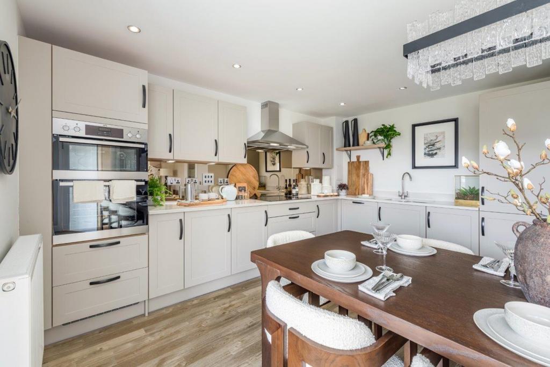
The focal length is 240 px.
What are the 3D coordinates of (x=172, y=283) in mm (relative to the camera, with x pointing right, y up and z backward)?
(-1003, -979, -2336)

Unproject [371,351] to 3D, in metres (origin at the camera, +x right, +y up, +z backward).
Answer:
(0.31, -0.54, -0.77)

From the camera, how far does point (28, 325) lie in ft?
3.00

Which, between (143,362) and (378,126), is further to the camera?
(378,126)

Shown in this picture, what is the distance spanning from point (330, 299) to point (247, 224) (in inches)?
76.4

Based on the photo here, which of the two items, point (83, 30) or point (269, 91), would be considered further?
point (269, 91)

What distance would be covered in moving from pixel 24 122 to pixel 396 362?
8.70 feet

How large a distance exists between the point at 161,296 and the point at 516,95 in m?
4.20

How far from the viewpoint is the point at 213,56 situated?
225cm

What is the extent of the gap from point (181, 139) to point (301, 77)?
1.53 m

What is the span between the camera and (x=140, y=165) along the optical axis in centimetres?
216

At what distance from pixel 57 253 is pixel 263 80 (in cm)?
250

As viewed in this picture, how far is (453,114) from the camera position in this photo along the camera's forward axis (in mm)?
3352

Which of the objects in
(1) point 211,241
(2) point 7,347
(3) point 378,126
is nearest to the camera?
(2) point 7,347

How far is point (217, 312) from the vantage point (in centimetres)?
225

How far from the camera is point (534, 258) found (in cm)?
81

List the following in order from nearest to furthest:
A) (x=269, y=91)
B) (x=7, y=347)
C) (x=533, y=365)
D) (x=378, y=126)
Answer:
1. (x=533, y=365)
2. (x=7, y=347)
3. (x=269, y=91)
4. (x=378, y=126)

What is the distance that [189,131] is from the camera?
2.73m

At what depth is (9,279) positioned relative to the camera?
2.88 feet

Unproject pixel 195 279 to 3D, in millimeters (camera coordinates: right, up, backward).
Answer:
(-825, -1001, -2494)

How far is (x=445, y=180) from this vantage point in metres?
3.43

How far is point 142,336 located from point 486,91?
4607 millimetres
